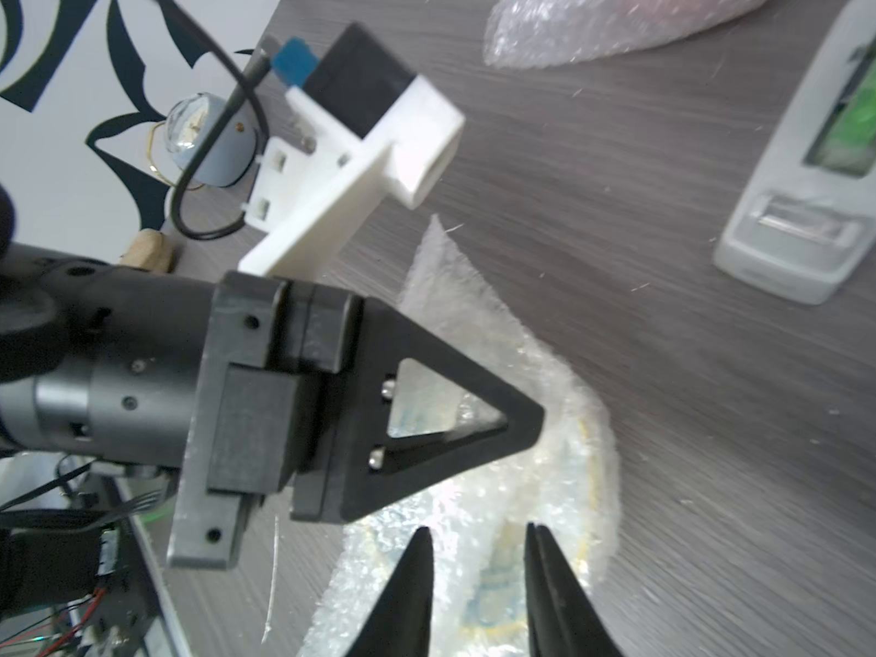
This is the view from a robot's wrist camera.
<question>Must the jaws be moved left so they line up with the plastic bag at x=556, y=485? Return a boolean.</question>
<answer>False</answer>
<question>The plastic bag at x=556, y=485: still ahead of the fingertips after they advance 0.1 metres in the direction they face? Return a boolean.</question>
<answer>False</answer>
